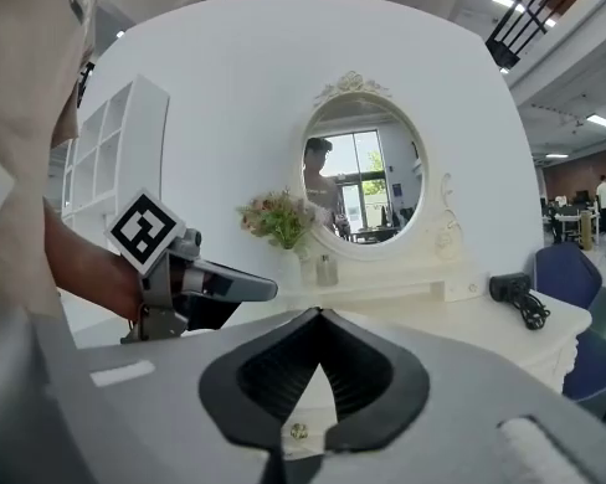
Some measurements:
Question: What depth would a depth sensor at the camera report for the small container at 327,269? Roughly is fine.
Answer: The small container at 327,269 is at a depth of 579 mm.

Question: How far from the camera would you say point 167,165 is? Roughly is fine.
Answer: Point 167,165 is at a depth of 823 mm.

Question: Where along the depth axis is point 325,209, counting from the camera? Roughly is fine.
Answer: The z-distance from the camera to point 325,209 is 670 mm.

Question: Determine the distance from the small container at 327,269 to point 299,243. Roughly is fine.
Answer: The small container at 327,269 and point 299,243 are 141 mm apart.

